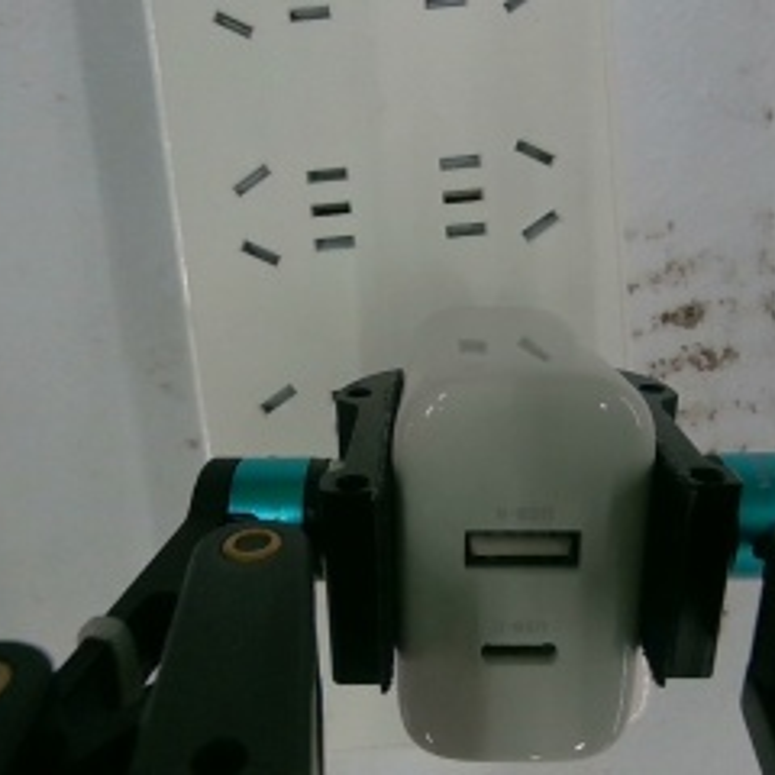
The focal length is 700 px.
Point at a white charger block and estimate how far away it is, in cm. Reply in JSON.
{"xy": [524, 437], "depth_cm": 7.8}
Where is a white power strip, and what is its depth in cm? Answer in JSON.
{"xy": [389, 127], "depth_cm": 13.2}
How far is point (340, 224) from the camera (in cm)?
13.4
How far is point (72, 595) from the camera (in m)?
0.171
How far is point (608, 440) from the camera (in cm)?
7.8
